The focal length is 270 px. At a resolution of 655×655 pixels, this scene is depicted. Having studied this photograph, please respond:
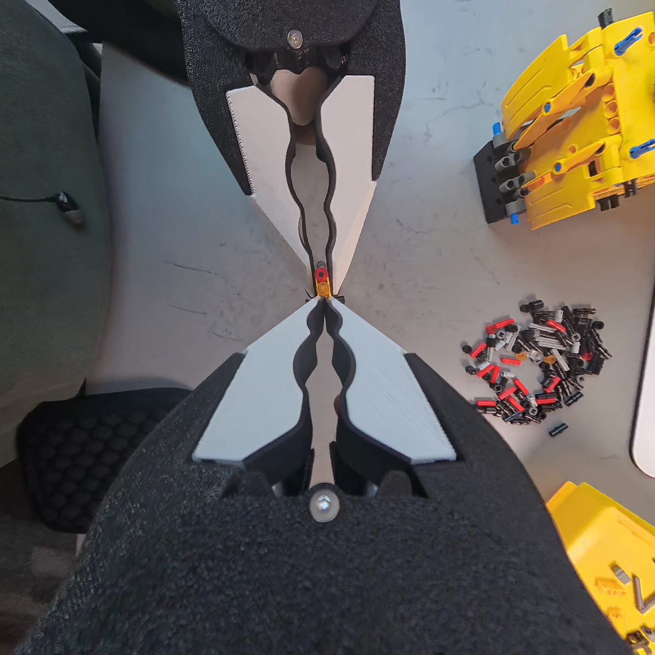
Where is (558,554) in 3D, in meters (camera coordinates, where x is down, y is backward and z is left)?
(0.040, -0.049, -0.041)

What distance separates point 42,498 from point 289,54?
0.385 metres

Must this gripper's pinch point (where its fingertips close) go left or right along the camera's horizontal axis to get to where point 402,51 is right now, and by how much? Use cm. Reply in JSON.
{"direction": "right", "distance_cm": 3.2}

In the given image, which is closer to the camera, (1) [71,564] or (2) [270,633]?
(2) [270,633]

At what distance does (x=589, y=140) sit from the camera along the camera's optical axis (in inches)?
5.96

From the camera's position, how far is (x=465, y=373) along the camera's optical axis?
9.82 inches

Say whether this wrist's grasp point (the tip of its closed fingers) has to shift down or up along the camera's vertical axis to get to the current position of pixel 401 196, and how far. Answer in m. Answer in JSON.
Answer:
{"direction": "up", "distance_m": 0.097}

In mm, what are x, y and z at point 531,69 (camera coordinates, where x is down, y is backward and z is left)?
(-147, -157, -116)

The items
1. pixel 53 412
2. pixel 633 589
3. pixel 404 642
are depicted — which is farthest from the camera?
pixel 633 589

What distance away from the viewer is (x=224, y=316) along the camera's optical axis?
0.815ft

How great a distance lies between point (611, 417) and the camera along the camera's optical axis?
250 mm

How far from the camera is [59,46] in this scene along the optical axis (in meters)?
0.197

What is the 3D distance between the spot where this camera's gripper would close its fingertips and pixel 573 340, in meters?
0.232

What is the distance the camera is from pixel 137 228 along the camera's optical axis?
0.241 meters

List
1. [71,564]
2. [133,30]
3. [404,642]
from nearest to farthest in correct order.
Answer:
[404,642], [133,30], [71,564]

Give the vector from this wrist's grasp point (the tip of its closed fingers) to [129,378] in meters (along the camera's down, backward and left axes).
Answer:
(0.062, -0.103, 0.185)

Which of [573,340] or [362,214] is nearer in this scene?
[362,214]

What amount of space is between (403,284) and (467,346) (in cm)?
7.9

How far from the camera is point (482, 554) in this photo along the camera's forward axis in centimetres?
4.5

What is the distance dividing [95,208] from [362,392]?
26.6 cm

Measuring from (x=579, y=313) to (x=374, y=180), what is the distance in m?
0.225

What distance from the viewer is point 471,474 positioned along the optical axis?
0.061 metres

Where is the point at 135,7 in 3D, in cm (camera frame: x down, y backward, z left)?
(-23.9, -20.5, 14.3)

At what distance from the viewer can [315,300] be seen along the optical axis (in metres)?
0.129

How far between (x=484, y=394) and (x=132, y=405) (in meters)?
0.314

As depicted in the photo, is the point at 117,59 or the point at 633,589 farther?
the point at 633,589

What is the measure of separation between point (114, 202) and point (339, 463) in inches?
12.10
